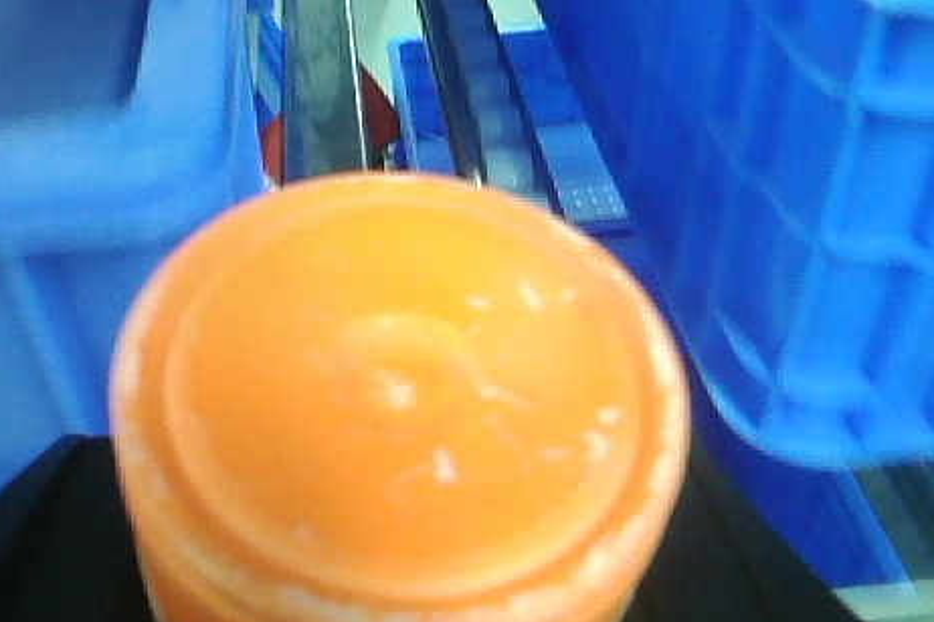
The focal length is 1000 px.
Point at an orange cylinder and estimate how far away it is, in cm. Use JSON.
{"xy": [401, 396], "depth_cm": 7.7}
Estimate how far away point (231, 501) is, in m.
0.071
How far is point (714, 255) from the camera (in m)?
0.324
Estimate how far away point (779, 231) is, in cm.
28.4
